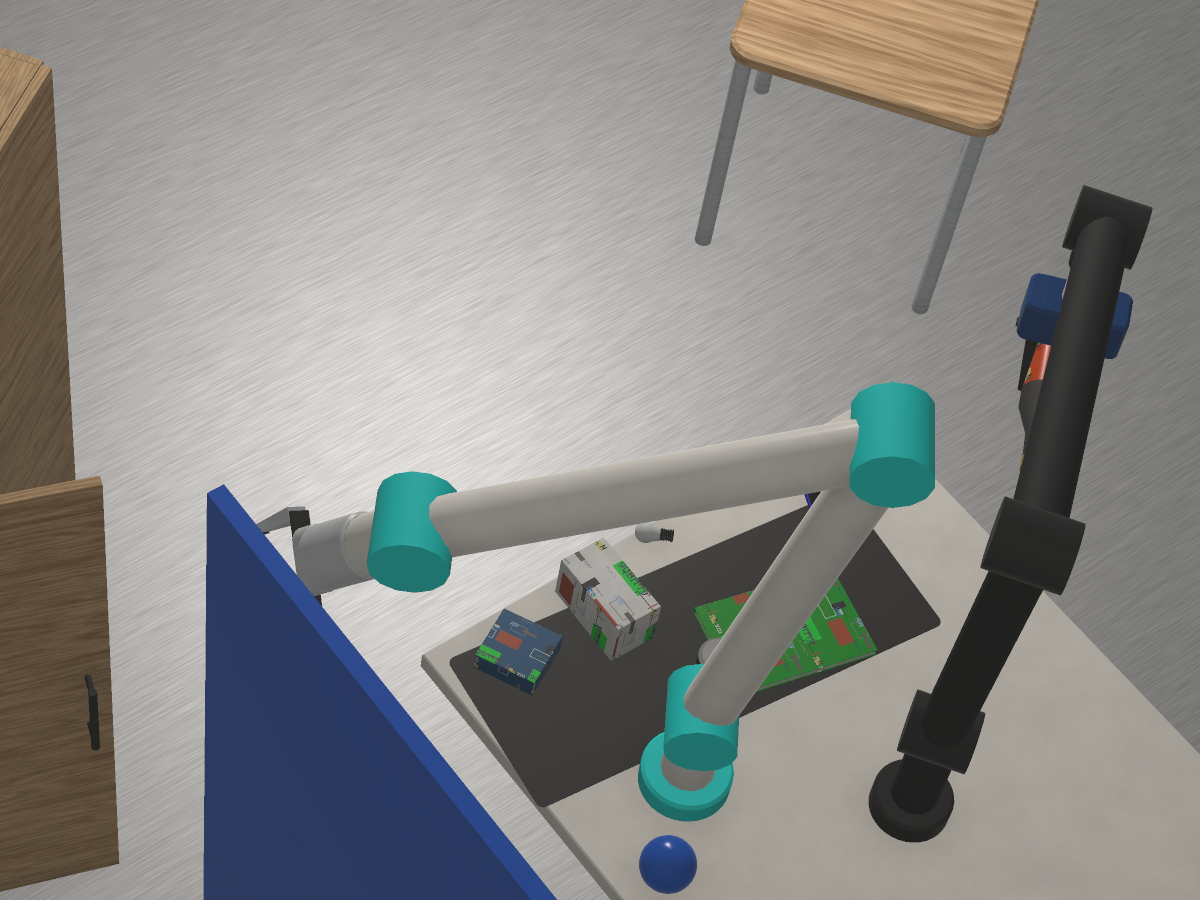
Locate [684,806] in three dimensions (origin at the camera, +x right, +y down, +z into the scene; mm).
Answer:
(98, 413, 3166)

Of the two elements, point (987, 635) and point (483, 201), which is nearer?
point (987, 635)

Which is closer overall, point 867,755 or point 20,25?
point 867,755

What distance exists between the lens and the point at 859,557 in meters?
3.45

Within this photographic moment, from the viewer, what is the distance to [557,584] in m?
3.35

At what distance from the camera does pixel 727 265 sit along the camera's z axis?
14.985 ft

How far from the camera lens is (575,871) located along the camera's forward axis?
12.672 ft

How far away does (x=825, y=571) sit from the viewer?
280.0cm

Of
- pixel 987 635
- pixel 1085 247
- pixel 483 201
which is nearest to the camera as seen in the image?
pixel 987 635

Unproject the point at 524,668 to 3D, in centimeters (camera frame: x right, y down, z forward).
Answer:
(-9.0, 26.0, 325.6)

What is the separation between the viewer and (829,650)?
3347mm

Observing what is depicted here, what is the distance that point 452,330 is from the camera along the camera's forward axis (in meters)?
4.42

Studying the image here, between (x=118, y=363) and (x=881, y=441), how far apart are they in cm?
196.1

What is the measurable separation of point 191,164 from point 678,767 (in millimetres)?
1816

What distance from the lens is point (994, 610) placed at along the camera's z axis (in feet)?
8.91

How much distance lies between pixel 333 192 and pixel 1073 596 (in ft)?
4.55

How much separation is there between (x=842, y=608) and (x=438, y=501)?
0.81 meters
